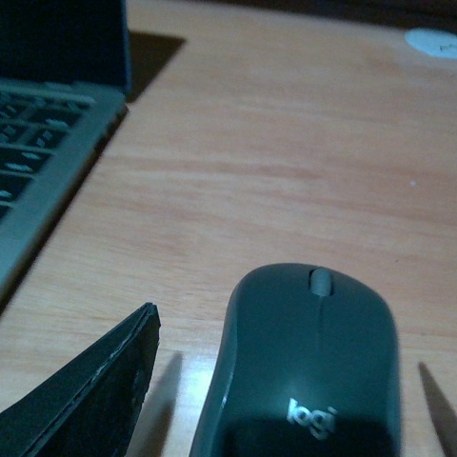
**Question:** If the photo were mistakenly rotated 180 degrees and then flipped left-to-right, which side of centre would the mouse be on, right or left? Format: JSON
**Answer:** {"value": "right"}

**Question:** If the goal is to get the mouse nearer the photo's vertical midline, should I tap its right or left side? Format: JSON
**Answer:** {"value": "right"}

